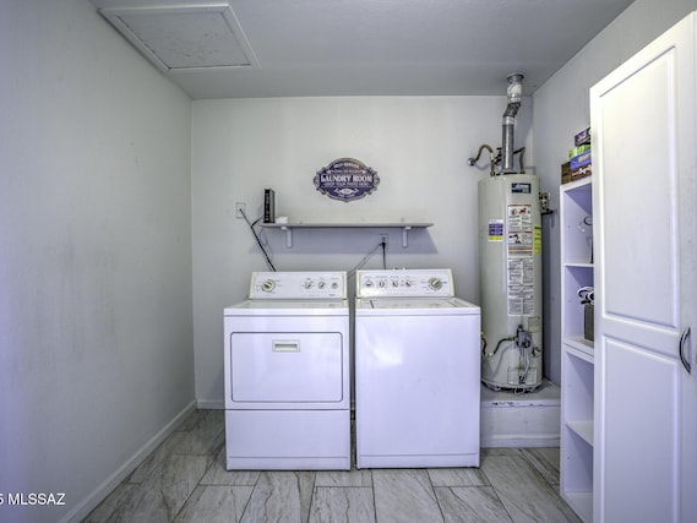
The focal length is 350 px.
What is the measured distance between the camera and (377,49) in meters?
1.93

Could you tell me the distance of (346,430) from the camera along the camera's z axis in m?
1.76

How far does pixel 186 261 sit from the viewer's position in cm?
247

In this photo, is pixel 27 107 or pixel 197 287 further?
pixel 197 287

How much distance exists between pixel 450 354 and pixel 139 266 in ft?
5.66

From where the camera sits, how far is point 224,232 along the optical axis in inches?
100

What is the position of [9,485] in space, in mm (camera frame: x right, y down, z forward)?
(-1142, 754, 1174)

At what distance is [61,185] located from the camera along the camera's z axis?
55.4 inches

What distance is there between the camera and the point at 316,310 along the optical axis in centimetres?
175

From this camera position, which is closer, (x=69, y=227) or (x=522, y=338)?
(x=69, y=227)

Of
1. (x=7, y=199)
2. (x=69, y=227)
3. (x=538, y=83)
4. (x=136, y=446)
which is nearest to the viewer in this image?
(x=7, y=199)

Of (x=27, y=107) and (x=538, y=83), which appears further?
(x=538, y=83)

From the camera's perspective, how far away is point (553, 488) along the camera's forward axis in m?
1.65

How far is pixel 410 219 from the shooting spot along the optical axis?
2515 millimetres

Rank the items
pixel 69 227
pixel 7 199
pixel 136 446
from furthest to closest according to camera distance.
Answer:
pixel 136 446 > pixel 69 227 > pixel 7 199

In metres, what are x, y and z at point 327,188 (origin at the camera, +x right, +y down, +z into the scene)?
(-0.15, -0.53, 2.51)

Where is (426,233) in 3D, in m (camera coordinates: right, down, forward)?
(0.57, -0.21, 2.53)

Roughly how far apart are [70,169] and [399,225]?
5.87 feet

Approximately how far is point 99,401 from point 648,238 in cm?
223

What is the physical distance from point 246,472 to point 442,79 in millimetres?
2587

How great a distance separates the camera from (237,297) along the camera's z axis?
2.56 metres

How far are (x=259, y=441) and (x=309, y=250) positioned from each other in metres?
1.28

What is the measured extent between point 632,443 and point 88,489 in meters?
2.11
